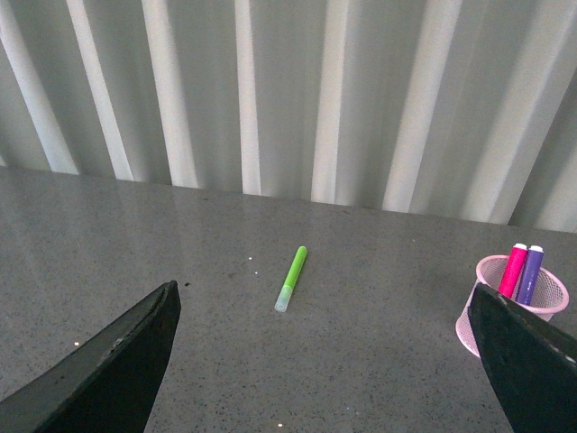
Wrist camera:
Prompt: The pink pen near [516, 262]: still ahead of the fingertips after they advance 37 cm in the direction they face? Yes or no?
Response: no

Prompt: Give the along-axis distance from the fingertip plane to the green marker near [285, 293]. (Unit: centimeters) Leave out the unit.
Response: 29.5

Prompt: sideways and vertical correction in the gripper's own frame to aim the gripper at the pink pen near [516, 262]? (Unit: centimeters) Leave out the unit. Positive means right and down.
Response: 23.2, 15.6

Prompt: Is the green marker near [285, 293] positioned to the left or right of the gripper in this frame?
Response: left

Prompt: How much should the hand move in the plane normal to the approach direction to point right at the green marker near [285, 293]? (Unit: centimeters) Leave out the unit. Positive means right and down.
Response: -1.3, 25.8

